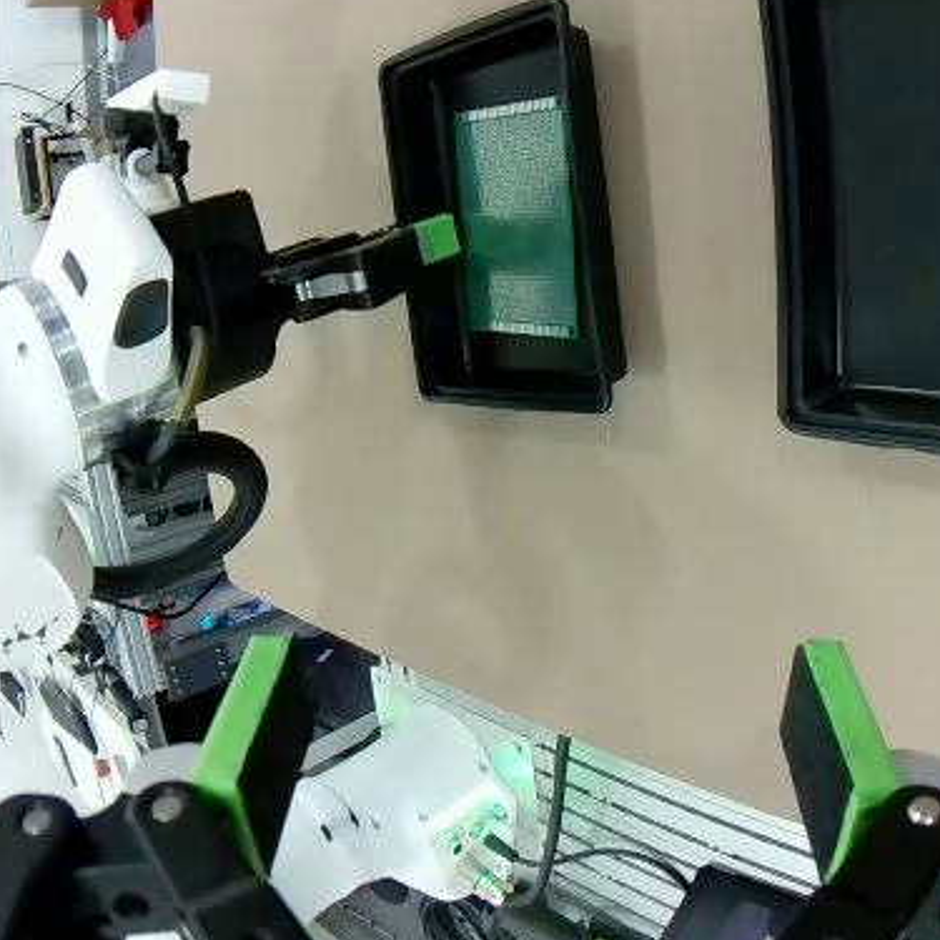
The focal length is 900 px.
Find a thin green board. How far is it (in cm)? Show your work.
Pixel: (515, 171)
Opposite edges: (509, 103), (524, 333)
Span in the image = √((524 − 509)² + (333 − 103)²) = 230 px
Actual span ≈ 12.0 cm
Depth = focal length × actual span ÷ span in the image = 900 × 12.0 ÷ 230 = 47.0 cm
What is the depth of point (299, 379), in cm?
63.8
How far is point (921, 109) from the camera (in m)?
0.300
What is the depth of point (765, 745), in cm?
41.1
